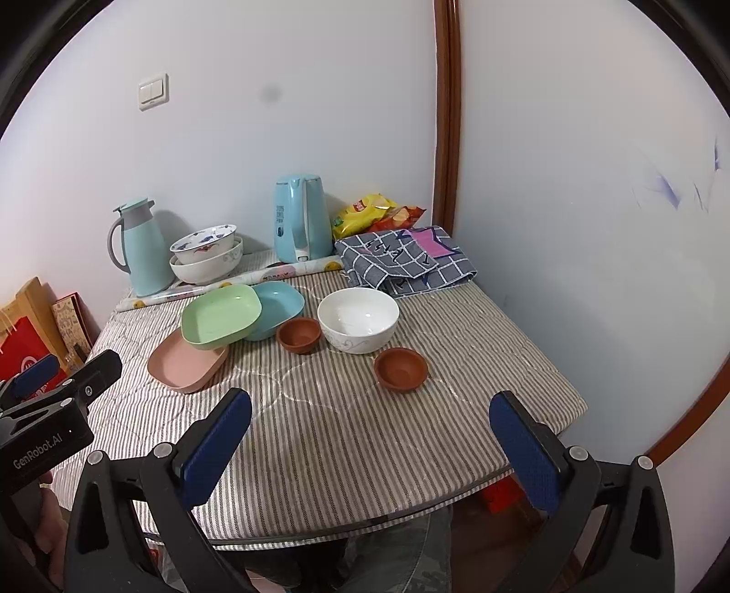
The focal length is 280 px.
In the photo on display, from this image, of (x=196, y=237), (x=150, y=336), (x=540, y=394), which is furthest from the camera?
(x=196, y=237)

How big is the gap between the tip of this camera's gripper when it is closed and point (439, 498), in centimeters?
22.8

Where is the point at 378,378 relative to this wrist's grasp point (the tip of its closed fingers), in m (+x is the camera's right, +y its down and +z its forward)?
(0.009, 0.051, 0.230)

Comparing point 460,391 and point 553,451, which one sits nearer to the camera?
point 553,451

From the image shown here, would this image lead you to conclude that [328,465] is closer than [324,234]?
Yes

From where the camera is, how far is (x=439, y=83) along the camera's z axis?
1.969 ft

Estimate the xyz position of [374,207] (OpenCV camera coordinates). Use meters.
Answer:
(0.010, -0.266, 0.686)

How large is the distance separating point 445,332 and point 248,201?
59.7cm

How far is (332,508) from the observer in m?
0.24

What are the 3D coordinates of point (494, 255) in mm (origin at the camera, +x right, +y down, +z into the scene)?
(326, -147, 680)

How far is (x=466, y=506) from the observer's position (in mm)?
822

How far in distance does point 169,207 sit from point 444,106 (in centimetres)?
82.1

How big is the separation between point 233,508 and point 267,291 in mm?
410

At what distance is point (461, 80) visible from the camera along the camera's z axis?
56.5cm

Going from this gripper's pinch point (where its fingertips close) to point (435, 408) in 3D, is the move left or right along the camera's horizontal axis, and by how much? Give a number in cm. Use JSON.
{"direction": "right", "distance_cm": 8.4}

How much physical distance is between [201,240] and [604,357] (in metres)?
0.97

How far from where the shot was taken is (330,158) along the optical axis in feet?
2.21

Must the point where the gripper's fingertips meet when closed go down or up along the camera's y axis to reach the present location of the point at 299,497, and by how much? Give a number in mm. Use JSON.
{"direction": "down", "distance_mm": 167}

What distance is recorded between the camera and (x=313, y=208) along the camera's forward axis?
59.8cm

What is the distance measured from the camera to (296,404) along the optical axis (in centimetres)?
35.1

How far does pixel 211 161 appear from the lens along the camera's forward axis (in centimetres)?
56.8

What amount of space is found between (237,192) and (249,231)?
11.9 centimetres

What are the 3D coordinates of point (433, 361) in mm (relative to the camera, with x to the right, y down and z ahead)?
(95, 77, 417)

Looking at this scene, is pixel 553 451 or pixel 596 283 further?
pixel 596 283

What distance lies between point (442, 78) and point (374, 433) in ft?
2.87

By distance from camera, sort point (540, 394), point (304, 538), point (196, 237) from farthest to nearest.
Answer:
point (196, 237), point (540, 394), point (304, 538)

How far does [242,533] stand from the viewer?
0.21m
